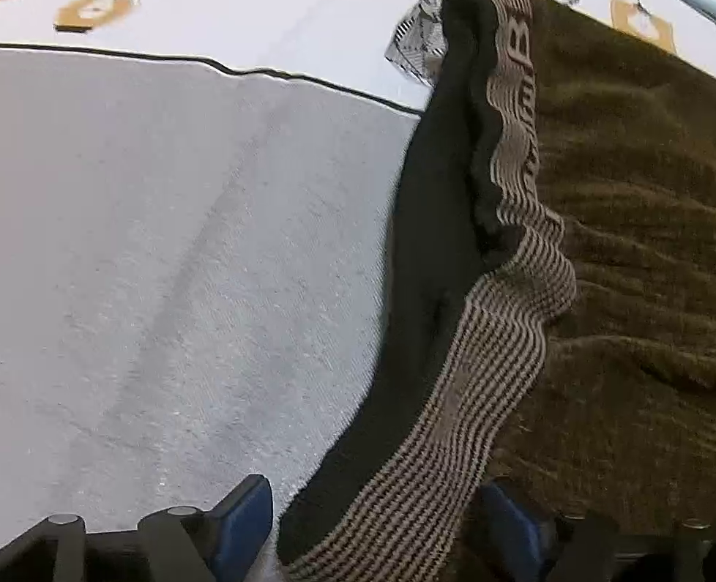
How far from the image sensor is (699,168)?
0.249 m

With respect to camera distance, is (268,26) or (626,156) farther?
(268,26)

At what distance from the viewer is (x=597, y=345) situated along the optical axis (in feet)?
0.619

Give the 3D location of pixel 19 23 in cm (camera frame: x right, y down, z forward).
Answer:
(-25.0, -20.6, 31.0)

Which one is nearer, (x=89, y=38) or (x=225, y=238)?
(x=225, y=238)

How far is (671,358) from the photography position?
18.8 centimetres

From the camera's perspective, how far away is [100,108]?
10.43 inches

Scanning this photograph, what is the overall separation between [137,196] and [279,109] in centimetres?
8.6

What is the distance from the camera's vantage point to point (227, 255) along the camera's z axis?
225 mm

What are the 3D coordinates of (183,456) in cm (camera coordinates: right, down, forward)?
(-6.3, 5.8, 18.2)

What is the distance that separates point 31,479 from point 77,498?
2.3 centimetres

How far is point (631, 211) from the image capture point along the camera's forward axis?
230 mm

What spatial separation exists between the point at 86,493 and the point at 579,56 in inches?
12.81

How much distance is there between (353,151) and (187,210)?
0.275 ft

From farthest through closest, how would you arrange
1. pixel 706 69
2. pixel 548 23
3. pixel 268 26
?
pixel 706 69
pixel 268 26
pixel 548 23

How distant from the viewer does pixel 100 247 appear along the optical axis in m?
0.222

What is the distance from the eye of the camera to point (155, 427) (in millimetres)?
186

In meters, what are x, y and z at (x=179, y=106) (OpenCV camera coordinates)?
(-0.094, -0.100, 0.268)

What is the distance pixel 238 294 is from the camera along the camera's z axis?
0.216 metres

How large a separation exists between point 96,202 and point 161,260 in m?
0.051

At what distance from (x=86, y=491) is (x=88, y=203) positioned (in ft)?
0.434

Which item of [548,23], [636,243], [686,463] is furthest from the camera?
[548,23]

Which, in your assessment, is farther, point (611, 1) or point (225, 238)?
point (611, 1)
